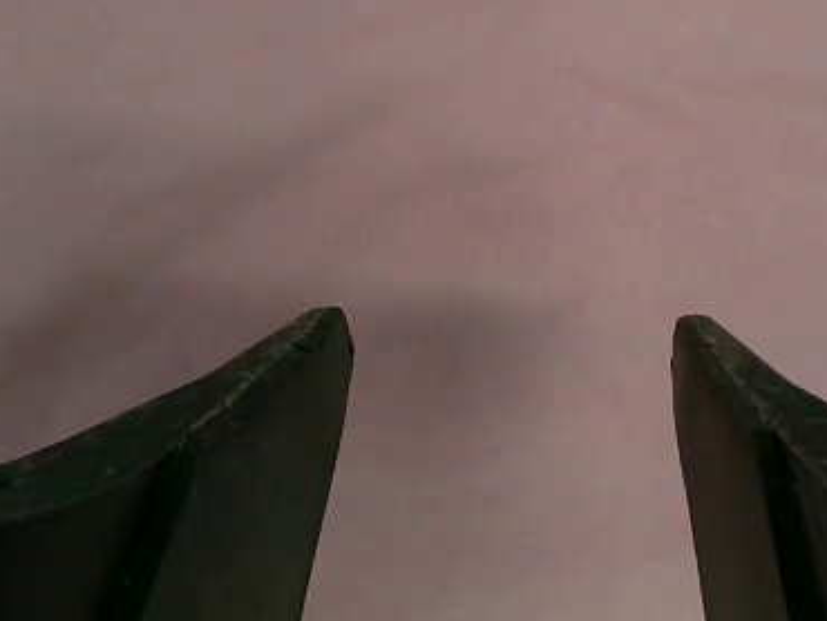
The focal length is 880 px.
How far should the hand move laterally to line up with the pink cloth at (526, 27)?
right by 0.002 meters

Approach-axis distance from fingertips to the pink cloth, please.
approx. 0.084 meters

